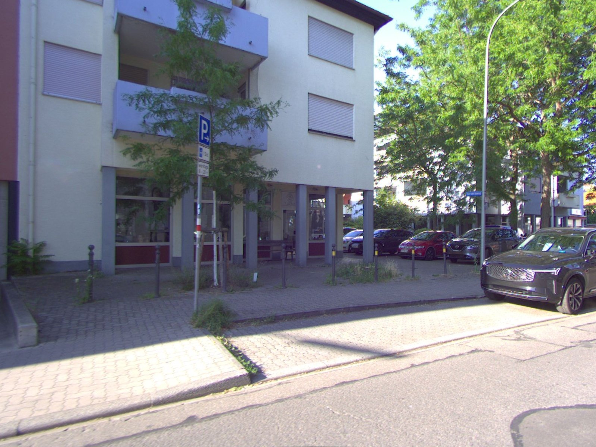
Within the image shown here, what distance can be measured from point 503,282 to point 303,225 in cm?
889

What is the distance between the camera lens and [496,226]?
26.2 metres

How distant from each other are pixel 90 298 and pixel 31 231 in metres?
3.70

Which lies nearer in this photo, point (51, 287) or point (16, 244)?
point (51, 287)

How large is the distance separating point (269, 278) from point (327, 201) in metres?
4.41

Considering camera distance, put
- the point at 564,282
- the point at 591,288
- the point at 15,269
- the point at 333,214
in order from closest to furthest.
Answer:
1. the point at 564,282
2. the point at 591,288
3. the point at 15,269
4. the point at 333,214

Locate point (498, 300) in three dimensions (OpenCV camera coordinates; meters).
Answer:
(5.01, 1.83, 8.83)

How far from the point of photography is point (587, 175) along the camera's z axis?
2446cm

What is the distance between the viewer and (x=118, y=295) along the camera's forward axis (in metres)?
8.11

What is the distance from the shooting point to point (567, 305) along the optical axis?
24.0ft

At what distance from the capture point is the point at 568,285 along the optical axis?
7.33 meters

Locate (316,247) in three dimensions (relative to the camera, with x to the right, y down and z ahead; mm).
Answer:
(831, 1036, 16106)

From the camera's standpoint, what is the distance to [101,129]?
10.1 meters

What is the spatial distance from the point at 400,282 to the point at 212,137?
629cm

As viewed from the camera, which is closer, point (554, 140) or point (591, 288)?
point (591, 288)

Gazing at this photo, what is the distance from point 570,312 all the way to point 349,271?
504 cm

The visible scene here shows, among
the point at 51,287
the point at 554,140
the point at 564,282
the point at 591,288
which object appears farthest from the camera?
the point at 554,140

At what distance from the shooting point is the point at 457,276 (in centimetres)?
1162

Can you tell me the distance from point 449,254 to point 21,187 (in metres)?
15.4

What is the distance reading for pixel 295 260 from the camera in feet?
43.4

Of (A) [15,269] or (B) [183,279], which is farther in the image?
(A) [15,269]

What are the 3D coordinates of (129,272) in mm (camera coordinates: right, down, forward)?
(-5000, 1391, 11226)

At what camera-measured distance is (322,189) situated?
14.1 m
